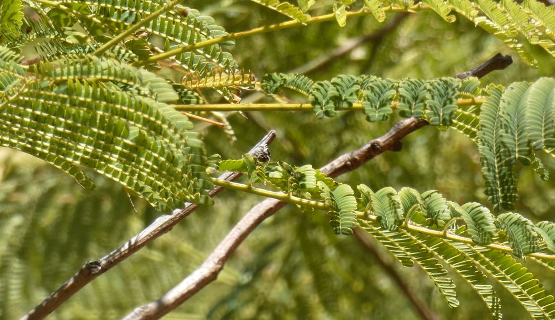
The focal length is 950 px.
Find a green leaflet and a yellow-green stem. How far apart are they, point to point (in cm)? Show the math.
Green leaflet: pixel (494, 155), depth: about 31.3 cm
Yellow-green stem: pixel (285, 106), depth: about 31.5 cm
Difference across the image: about 7.0 cm
Depth difference = 31.5 - 31.3 = 0.2 cm
Distance = sqrt(difference across the image^2 + depth difference^2) = sqrt(7.0^2 + 0.2^2) = 7.0 cm
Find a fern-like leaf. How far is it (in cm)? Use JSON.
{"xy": [340, 207], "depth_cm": 31.2}
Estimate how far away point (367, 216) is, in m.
0.319
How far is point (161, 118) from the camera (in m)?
0.283
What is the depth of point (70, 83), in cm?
28.4
